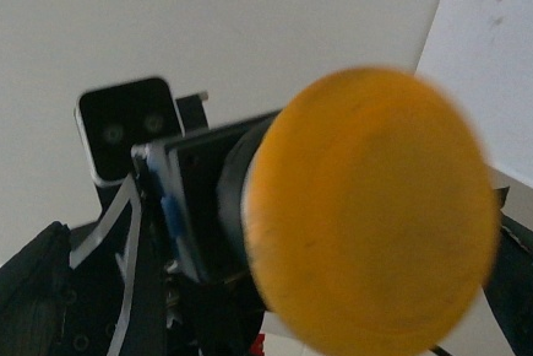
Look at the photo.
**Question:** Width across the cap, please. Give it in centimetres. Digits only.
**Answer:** 3.7

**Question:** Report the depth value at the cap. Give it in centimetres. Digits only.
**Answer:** 6.4

